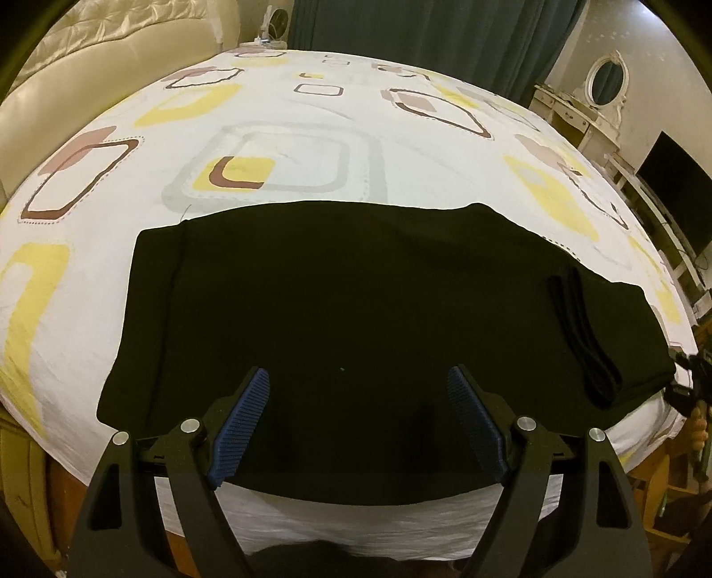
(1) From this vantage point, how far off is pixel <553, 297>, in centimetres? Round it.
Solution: around 21 cm
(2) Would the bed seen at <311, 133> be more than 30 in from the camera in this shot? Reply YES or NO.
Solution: NO
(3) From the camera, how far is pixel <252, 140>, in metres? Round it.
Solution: around 0.30 m
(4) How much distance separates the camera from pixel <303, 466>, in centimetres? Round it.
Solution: around 12 cm
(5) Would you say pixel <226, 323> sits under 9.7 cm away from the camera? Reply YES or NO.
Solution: NO
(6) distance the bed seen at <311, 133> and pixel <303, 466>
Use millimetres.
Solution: around 383 mm
